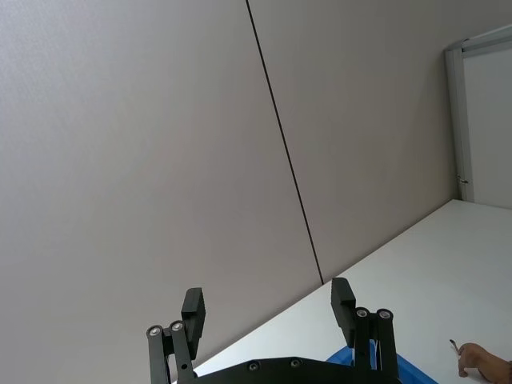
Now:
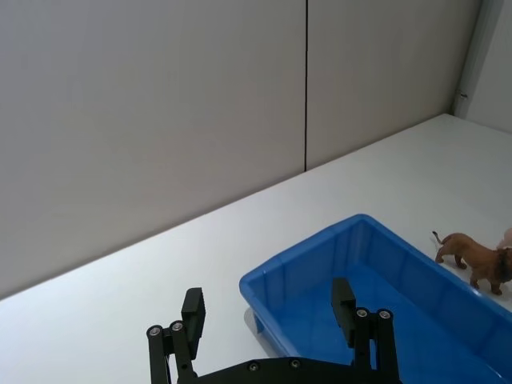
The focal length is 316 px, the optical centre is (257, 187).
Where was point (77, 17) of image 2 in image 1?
[110, 212]
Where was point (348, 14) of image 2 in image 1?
[327, 148]
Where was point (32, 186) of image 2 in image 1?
[81, 347]
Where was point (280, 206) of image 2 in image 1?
[300, 327]
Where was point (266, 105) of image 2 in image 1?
[271, 235]
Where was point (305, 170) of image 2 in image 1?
[322, 282]
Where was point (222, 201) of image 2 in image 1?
[246, 328]
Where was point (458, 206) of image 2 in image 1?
[477, 304]
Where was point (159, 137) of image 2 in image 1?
[181, 284]
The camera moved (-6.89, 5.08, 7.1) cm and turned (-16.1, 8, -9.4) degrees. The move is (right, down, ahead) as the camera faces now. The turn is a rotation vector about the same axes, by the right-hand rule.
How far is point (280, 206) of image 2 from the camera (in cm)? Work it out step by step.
Match in image 1: (300, 327)
Lens distortion: small
Without the rotation = (300, 327) rotated by (16.1, -8, 9.4) degrees = (239, 231)
Shift in x = 239 - 280 = -41 px
Pixels from centre = 239 - 257 = -18 px
Depth = (focal length * move right - pixels from centre * move ahead) / shift = (316 * (-6.89) - (-18) * 7.1) / (-41) = (-2177.24 - (-127.8)) / (-41) = -2049.44 / (-41) = 50.0 cm
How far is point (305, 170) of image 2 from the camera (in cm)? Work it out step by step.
Match in image 1: (322, 282)
Lens distortion: small
Without the rotation = (322, 282) rotated by (16.1, -8, 9.4) degrees = (267, 195)
Shift in x = 267 - 305 = -38 px
Pixels from centre = 267 - 257 = 10 px
Depth = (focal length * move right - pixels from centre * move ahead) / shift = (316 * (-6.89) - 10 * 7.1) / (-38) = (-2177.24 - 71) / (-38) = -2248.24 / (-38) = 59.2 cm
